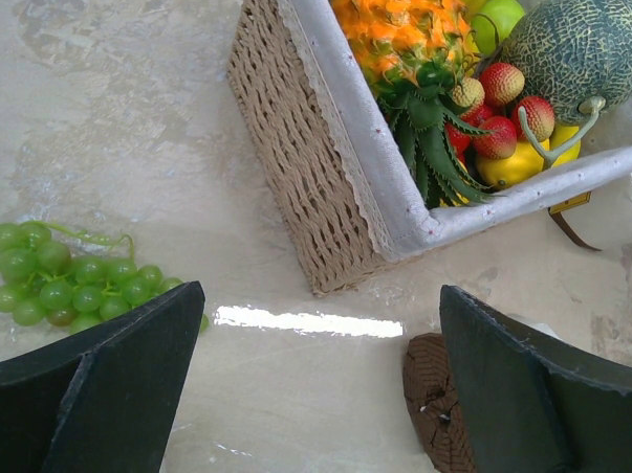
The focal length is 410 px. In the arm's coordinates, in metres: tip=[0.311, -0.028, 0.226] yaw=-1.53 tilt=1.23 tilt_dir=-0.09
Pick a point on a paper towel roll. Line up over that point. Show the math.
Paper towel roll: at (627, 210)
Spot straight below the gripper: (236, 341)
Gap right in the picture: about 0.396 m
Gap up in the picture: about 0.146 m
Picture right, in the arm's axes = (cos(yaw), sin(yaw)) = (cos(-1.53), sin(-1.53)) = (0.041, -0.999)
Picture up, in the arm's axes = (-sin(yaw), cos(yaw)) = (0.999, 0.041)
Move = gap right * picture right + gap up * picture up = 0.396 * (0.041, -0.999) + 0.146 * (0.999, 0.041) = (0.162, -0.390) m
New position = tip + move = (0.311, -0.028) + (0.162, -0.390) = (0.473, -0.418) m
Distance to move = sqrt(0.162^2 + (-0.390)^2) = 0.422 m
Lined up already (within 0.02 m)? 0.422 >= 0.02, so no
